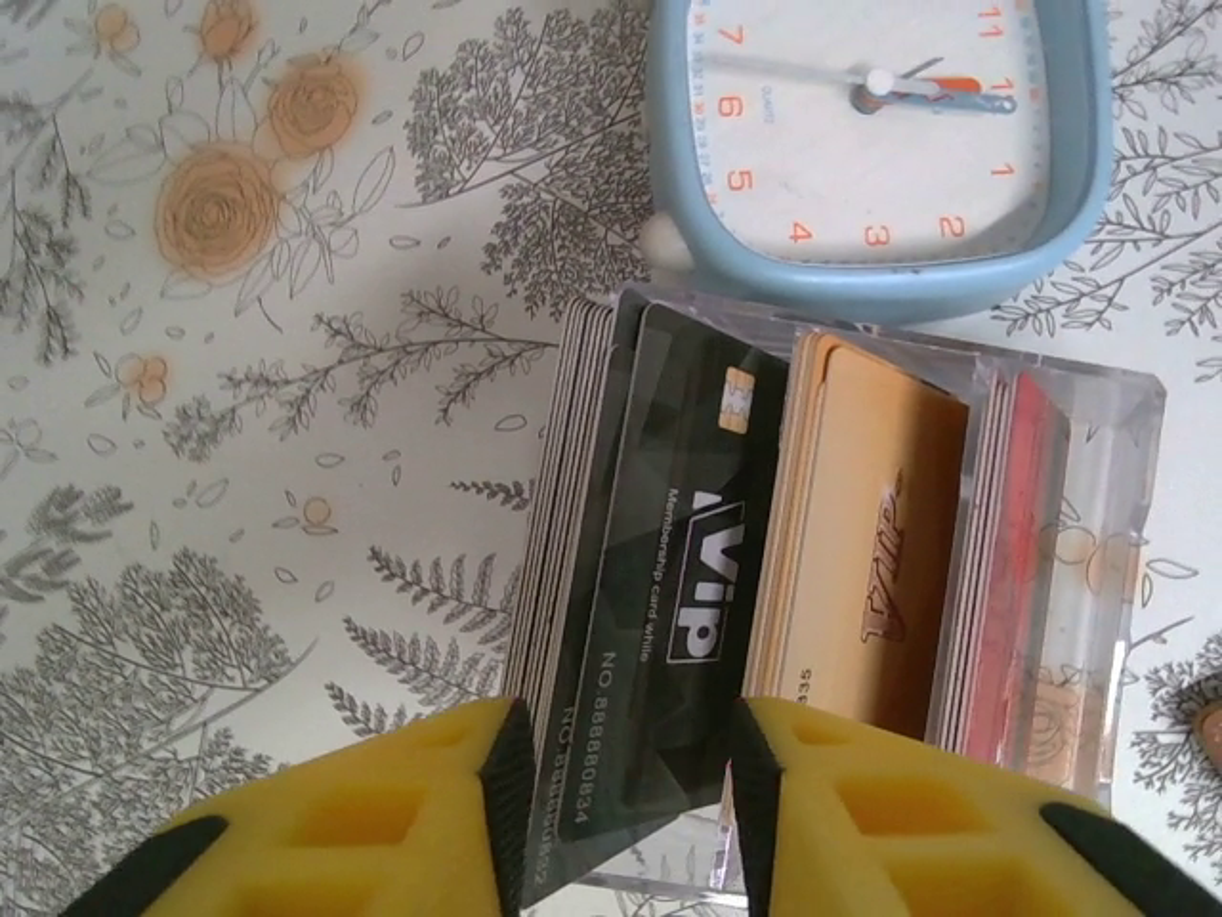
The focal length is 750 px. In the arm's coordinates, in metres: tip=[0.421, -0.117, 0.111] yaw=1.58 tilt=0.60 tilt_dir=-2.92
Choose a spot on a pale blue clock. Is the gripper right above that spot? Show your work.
Pale blue clock: at (871, 161)
Going straight down, the gripper lands at: (654, 693)
Offset right in the image ≈ 0.044 m
Offset up in the image ≈ 0.104 m
Image right, in the arm's axes = (cos(yaw), sin(yaw)) = (cos(1.58), sin(1.58)) = (-0.009, 1.000)
Image up, in the arm's axes = (-sin(yaw), cos(yaw)) = (-1.000, -0.009)
Move = offset right · image right + offset up · image up = 0.044 · (-0.009, 1.000) + 0.104 · (-1.000, -0.009) = (-0.104, 0.043) m
Target = tip + move = (0.421, -0.117) + (-0.104, 0.043) = (0.317, -0.074) m
Length of the move = √((-0.104)² + 0.043²) = 0.113 m
Lined up (within 0.02 m)? 0.113 ≥ 0.02, so no
